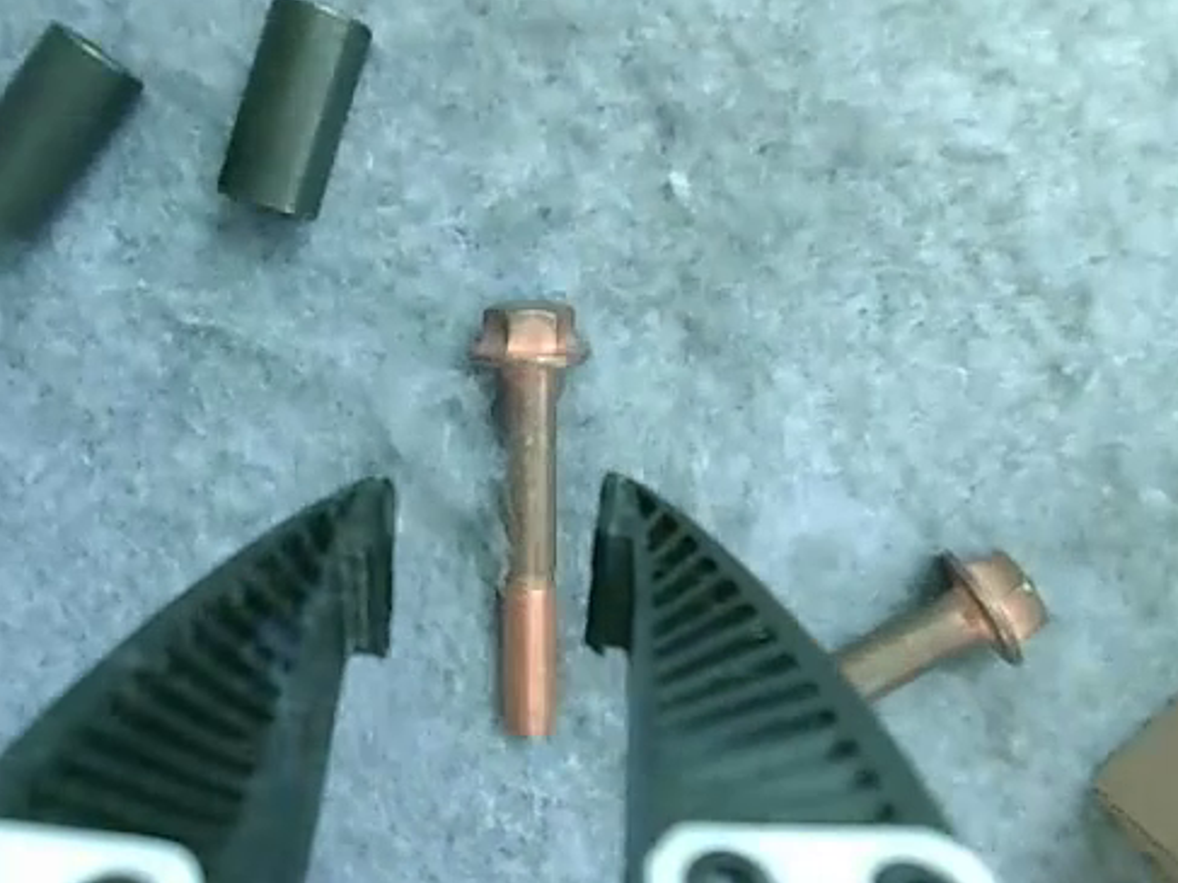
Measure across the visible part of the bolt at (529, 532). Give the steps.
Physical span ≈ 7.6 cm
Endpoints: (529, 303), (529, 736)
Span in pixels = 736 − 303 = 433 px
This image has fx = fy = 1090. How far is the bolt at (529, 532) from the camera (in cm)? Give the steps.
Distance from the camera = focal length × physical span ÷ span in pixels = 1090 × 7.6 ÷ 433 = 19.1 cm
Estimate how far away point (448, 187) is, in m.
0.192
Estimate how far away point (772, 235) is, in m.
0.191
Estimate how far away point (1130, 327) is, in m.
0.190
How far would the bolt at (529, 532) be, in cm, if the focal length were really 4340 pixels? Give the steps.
Distance from the camera = focal length × physical span ÷ span in pixels = 4340 × 7.6 ÷ 433 = 76.2 cm
